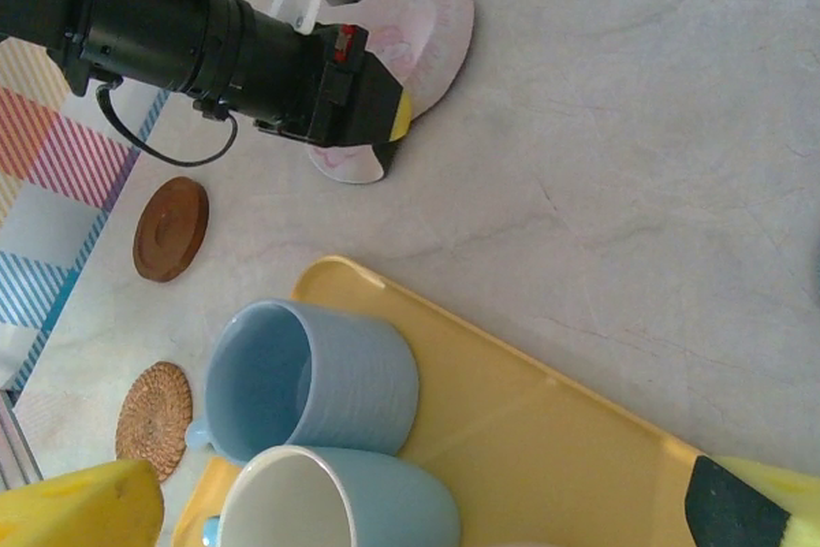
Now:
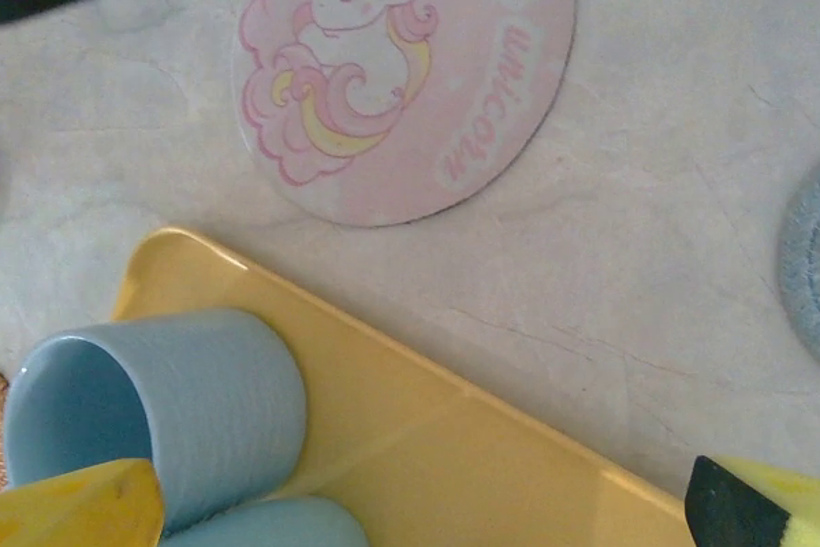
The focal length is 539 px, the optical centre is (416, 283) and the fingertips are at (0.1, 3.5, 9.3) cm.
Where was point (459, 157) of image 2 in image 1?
[552, 203]
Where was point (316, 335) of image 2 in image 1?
[433, 338]
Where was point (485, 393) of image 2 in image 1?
[567, 379]
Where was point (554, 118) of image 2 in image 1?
[628, 173]
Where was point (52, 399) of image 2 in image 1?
[239, 357]
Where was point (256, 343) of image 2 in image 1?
[385, 340]
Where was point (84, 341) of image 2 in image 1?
[275, 305]
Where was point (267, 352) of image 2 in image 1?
[394, 344]
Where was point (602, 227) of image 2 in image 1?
[667, 252]
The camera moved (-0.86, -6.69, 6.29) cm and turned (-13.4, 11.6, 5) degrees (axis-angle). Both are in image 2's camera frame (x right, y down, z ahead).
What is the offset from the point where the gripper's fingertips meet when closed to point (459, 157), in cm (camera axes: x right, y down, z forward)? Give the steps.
In image 1: (552, 203)
Lens distortion: small
With the camera's turn undone = (552, 203) rotated by (13.4, -11.6, -5) degrees = (432, 64)
Shift in y = 64 - 157 = -93 px
Pixels from centre = 64 - 283 = -219 px
Depth = (focal length * move down - pixels from centre * move ahead) / shift = (539 * (-6.69) - (-219) * 6.29) / (-93) = (-3605.91 - (-1377.51)) / (-93) = -2228.4 / (-93) = 24.0 cm
Right of the camera = (x - centre x) * depth / focal length = (459 - 416) * 24.0 / 539 = 1.9 cm
Down from the camera = (y - centre y) * depth / focal length = (157 - 283) * 24.0 / 539 = -5.6 cm
Offset = (right, down, depth) - fingertips = (1.9, -5.6, 24.0) - (0.1, 3.5, 9.3) = (1.8, -9.1, 14.7) cm
Between the fingers? no
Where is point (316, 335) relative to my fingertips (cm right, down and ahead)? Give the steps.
In image 1: (433, 338)
Lens distortion: small
With the camera's turn undone = (433, 338) rotated by (13.4, -11.6, -5) degrees = (322, 214)
Shift in y = 214 - 335 = -121 px
Pixels from centre = 214 - 283 = -69 px
Depth = (focal length * move down - pixels from centre * move ahead) / shift = (539 * (-6.69) - (-69) * 6.29) / (-121) = (-3605.91 - (-434.01)) / (-121) = -3171.9 / (-121) = 26.2 cm
Right of the camera = (x - centre x) * depth / focal length = (316 - 416) * 26.2 / 539 = -4.9 cm
Down from the camera = (y - centre y) * depth / focal length = (335 - 283) * 26.2 / 539 = 2.5 cm
Offset = (right, down, depth) - fingertips = (-4.9, 2.5, 26.2) - (0.1, 3.5, 9.3) = (-5.0, -1.0, 16.9) cm
Between the fingers? no
